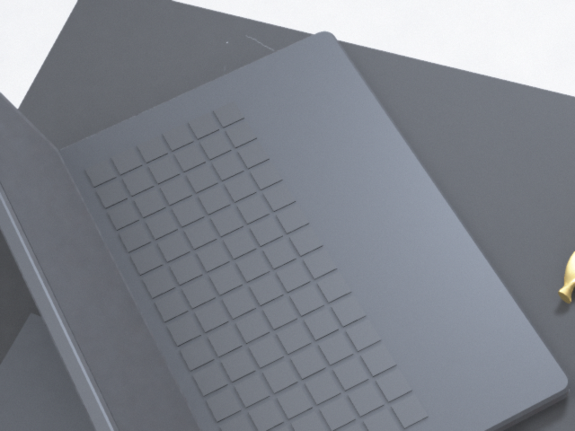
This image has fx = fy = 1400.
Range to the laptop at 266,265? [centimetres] 88.5
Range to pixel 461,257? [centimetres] 87.7
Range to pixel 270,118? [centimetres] 94.3
